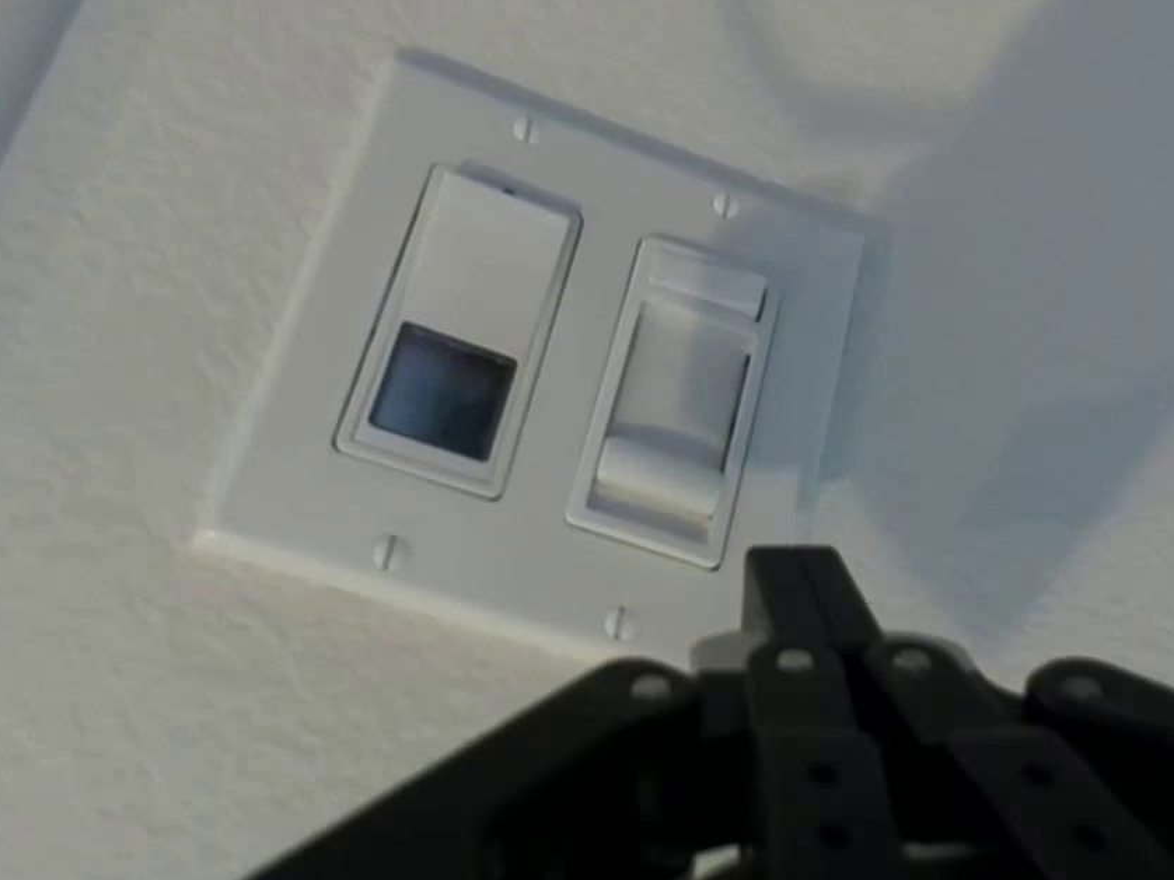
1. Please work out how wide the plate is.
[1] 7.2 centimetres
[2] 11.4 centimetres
[2]
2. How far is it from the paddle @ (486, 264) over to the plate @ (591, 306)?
2.3 centimetres.
